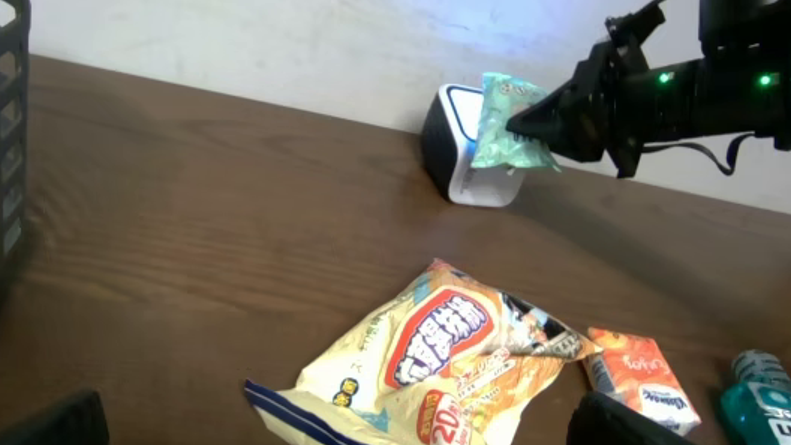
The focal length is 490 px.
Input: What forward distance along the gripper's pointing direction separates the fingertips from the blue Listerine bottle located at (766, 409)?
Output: Along the tool axis, the blue Listerine bottle located at (766, 409) sits beyond the tool tip by 16.9 centimetres.
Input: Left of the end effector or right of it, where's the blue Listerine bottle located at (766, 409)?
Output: In the photo, the blue Listerine bottle located at (766, 409) is found to the right of the gripper.
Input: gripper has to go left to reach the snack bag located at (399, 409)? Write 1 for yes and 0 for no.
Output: 0
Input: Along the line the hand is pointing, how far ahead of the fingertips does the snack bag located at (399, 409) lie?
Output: In the gripper's forward direction, the gap from the tips to the snack bag located at (399, 409) measures 11.9 centimetres.
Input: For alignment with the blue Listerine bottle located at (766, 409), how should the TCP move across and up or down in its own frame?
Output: To center the blue Listerine bottle located at (766, 409) on the tool axis, the gripper moves 28.6 centimetres to the right and 16.5 centimetres down.
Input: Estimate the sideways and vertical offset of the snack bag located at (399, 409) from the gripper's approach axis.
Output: The sideways and vertical offset from the gripper's axis to the snack bag located at (399, 409) is 3.4 centimetres to the right and 11.6 centimetres down.
